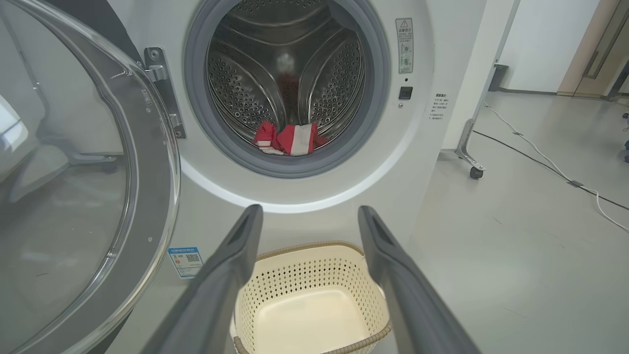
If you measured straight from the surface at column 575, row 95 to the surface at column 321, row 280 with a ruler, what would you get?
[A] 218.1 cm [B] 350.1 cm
[B] 350.1 cm
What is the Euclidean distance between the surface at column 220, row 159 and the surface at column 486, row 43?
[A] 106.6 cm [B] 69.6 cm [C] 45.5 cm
[A] 106.6 cm
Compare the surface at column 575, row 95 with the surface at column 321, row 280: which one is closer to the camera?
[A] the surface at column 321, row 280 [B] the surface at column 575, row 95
[A] the surface at column 321, row 280
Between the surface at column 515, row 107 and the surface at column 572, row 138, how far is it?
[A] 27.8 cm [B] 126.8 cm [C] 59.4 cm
[C] 59.4 cm
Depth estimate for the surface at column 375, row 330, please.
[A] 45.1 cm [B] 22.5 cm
[A] 45.1 cm
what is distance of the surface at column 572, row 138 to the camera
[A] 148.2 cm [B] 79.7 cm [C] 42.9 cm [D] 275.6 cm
[A] 148.2 cm
